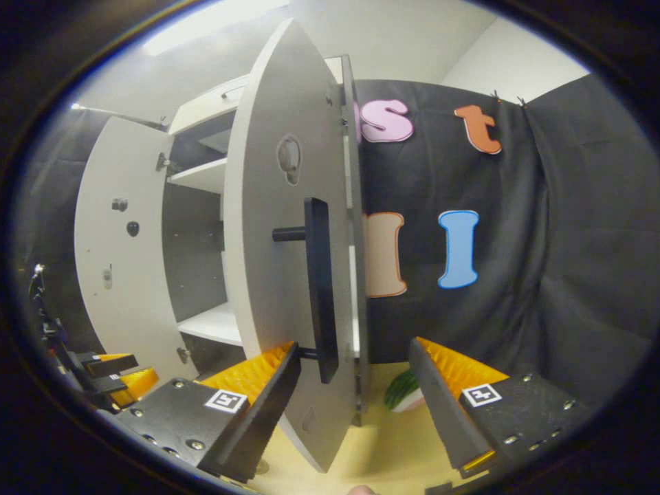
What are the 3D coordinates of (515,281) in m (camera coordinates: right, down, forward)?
(0.655, 0.135, 0.564)

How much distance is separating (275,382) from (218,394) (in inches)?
1.36

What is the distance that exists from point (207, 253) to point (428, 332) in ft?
2.722

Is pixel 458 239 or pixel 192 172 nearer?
pixel 192 172

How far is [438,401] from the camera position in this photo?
0.070 metres

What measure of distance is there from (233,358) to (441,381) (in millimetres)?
798

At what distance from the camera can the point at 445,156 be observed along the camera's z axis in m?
0.614

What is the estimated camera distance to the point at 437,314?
66.2 centimetres

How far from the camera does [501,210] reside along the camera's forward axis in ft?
1.888

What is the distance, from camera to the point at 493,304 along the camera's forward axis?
59.5 cm

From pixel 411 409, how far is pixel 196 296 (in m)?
0.755

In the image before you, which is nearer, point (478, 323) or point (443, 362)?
point (443, 362)

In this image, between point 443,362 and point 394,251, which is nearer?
point 443,362

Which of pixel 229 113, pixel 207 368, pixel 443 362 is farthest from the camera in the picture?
pixel 207 368

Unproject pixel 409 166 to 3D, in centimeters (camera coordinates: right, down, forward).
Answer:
(25.9, -31.2, 65.2)

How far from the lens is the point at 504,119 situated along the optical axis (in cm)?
50.9

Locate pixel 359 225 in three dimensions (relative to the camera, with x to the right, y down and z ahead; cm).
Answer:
(5.0, -4.1, 36.1)

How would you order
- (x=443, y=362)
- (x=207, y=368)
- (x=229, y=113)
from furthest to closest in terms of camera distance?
1. (x=207, y=368)
2. (x=229, y=113)
3. (x=443, y=362)

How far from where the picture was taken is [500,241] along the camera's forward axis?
58.2cm

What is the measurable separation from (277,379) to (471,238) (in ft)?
2.396

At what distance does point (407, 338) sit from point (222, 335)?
24.08 inches

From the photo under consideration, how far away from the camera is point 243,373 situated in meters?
0.096

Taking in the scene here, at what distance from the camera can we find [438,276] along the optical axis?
65.7cm
